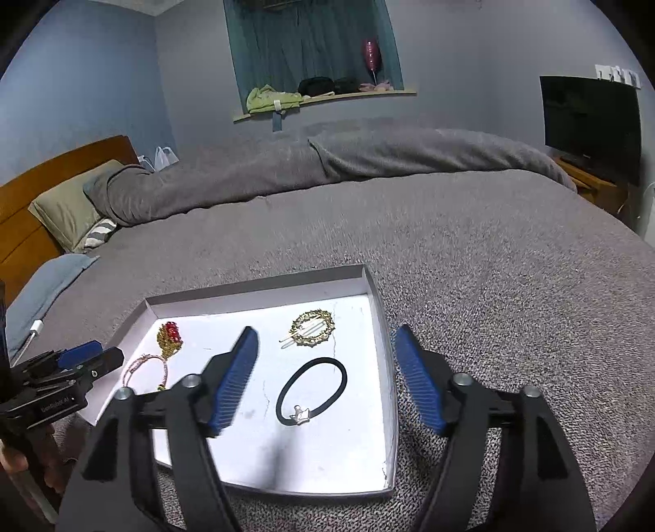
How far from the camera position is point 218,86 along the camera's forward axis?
1701 mm

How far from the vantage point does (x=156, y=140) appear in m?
1.639

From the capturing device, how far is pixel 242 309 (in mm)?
265

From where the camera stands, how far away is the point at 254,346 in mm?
105

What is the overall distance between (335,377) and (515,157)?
0.752 m

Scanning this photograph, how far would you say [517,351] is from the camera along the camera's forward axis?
0.148 meters

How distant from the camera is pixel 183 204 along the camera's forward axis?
0.732 metres

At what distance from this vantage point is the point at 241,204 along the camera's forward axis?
0.656 metres

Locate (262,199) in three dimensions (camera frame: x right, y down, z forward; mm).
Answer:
(-166, -183, 645)

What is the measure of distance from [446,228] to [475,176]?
12.33 inches

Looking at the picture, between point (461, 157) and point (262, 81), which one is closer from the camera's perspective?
point (461, 157)

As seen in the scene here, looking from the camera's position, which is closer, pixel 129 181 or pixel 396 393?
pixel 396 393

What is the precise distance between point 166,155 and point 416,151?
2.043 m

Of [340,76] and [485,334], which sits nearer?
[485,334]

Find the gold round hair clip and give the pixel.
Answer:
(312, 334)

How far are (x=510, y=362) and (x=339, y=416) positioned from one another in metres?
0.134

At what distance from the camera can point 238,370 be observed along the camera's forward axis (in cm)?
8.7

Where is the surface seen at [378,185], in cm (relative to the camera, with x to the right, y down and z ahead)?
(12.6, -19.3, 55.5)

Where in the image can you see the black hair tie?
[311,391]
